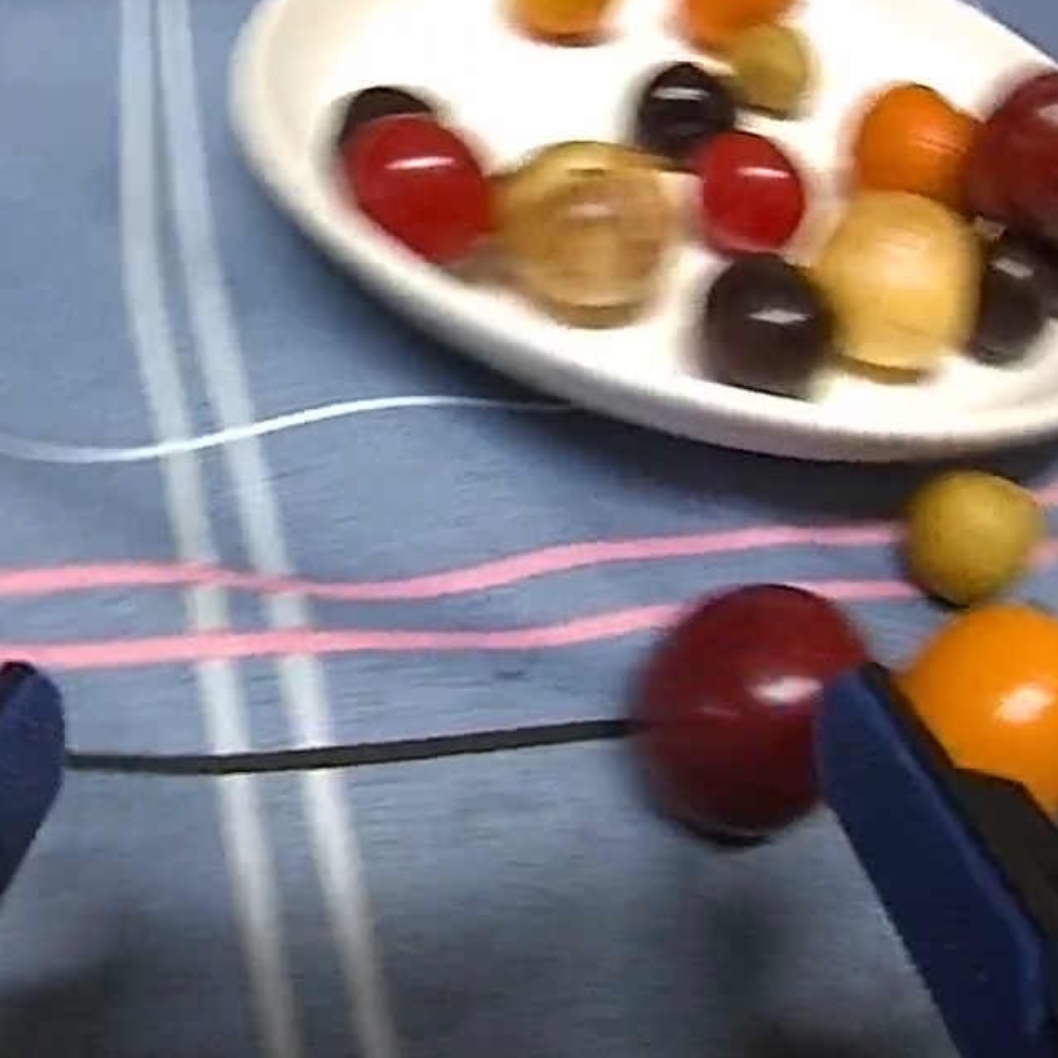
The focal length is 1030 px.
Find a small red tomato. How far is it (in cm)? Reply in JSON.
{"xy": [415, 175], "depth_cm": 19.7}
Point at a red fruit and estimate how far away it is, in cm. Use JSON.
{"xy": [729, 694], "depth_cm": 13.1}
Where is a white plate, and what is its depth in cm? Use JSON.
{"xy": [405, 2], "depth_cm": 29.7}
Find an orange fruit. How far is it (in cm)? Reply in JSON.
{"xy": [1005, 686], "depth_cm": 13.0}
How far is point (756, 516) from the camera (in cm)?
18.9
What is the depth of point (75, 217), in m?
0.240
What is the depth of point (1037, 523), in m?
0.169
